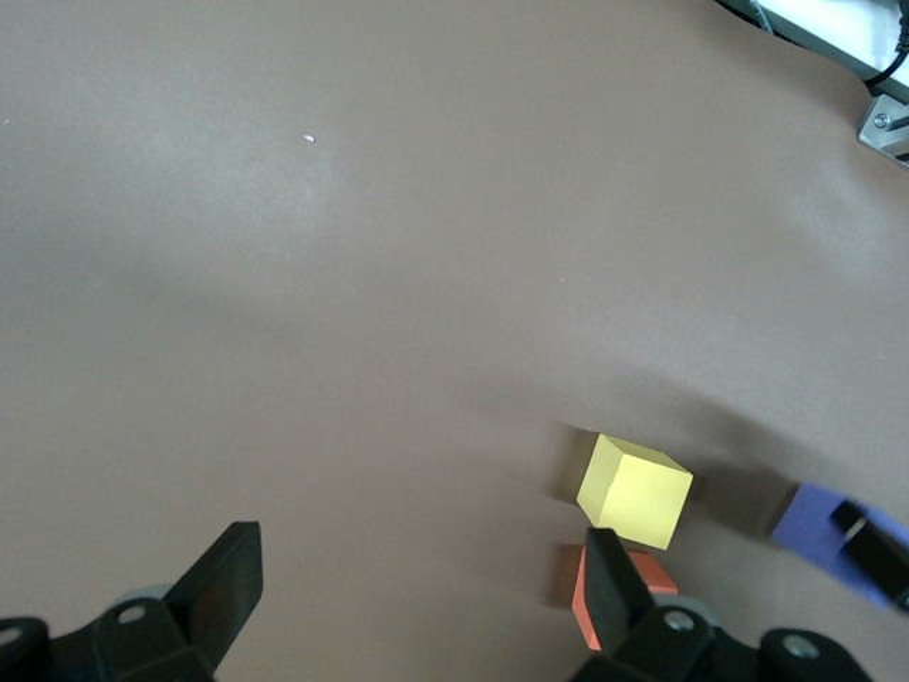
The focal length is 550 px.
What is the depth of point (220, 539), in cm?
13.6
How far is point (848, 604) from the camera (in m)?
0.51
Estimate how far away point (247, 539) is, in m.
0.14
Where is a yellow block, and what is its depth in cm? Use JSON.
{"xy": [635, 490], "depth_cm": 42.0}
